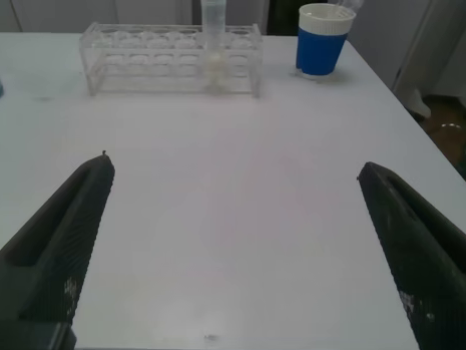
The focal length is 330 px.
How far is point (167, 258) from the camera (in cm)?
26.0
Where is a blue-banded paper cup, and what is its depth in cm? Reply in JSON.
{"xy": [326, 20], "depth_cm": 43.3}
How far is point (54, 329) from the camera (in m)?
0.06
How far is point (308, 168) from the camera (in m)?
0.34
